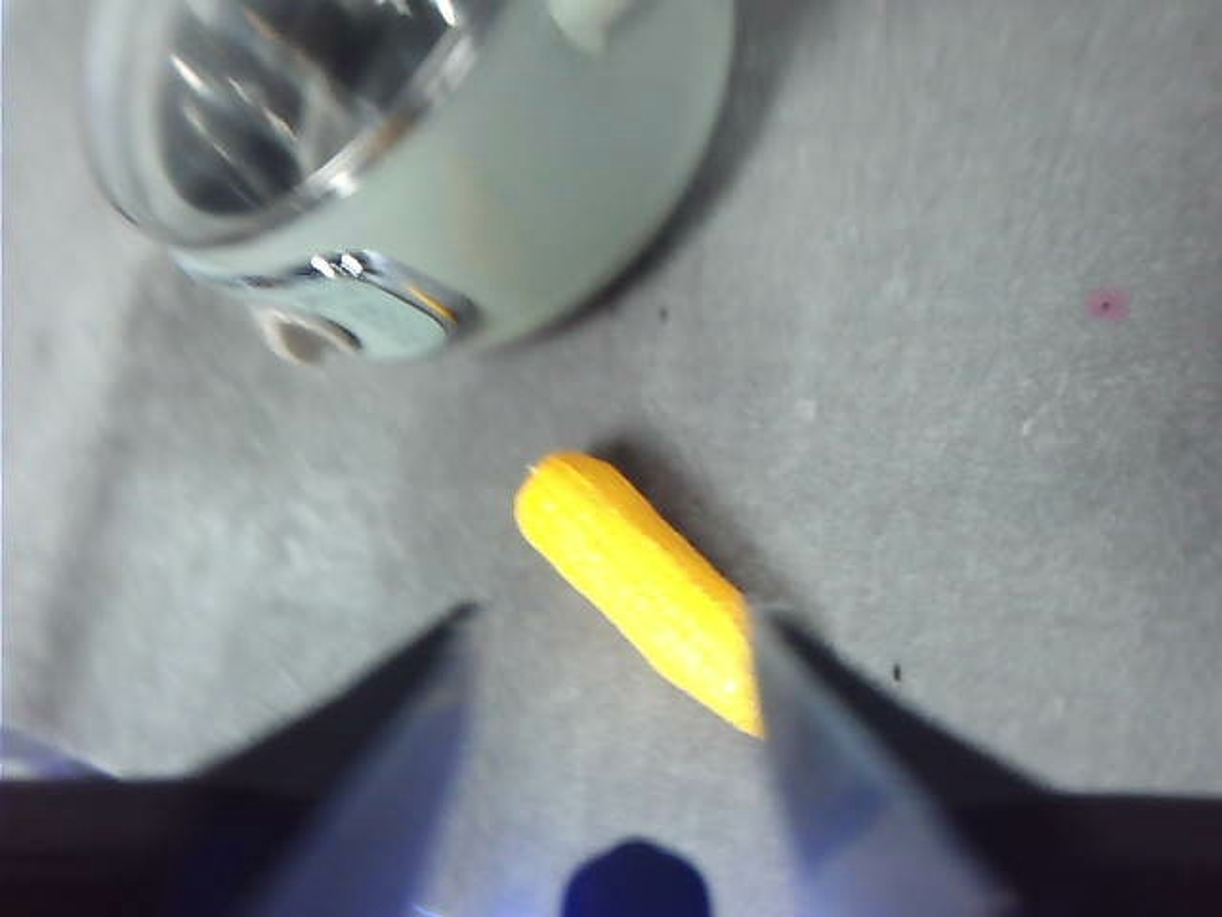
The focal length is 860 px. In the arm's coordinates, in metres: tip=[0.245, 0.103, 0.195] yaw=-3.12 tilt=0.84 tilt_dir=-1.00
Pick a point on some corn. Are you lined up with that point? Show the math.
Corn: pixel (579, 511)
Where the gripper would land if lowered vertically: (914, 706)
Error right in the image ≈ -0.108 m
Error up in the image ≈ 0.068 m
Image right, in the arm's axes = (cos(yaw), sin(yaw)) = (cos(-3.12), sin(-3.12)) = (-1.000, -0.022)
Image up, in the arm's axes = (-sin(yaw), cos(yaw)) = (0.022, -1.000)
Move = error right · image right + error up · image up = -0.108 · (-1.000, -0.022) + 0.068 · (0.022, -1.000) = (0.109, -0.066) m
New position = tip + move = (0.245, 0.103) + (0.109, -0.066) = (0.354, 0.037) m
Length of the move = √(0.109² + (-0.066)²) = 0.127 m
Lined up (within 0.02 m)? 0.127 ≥ 0.02, so no
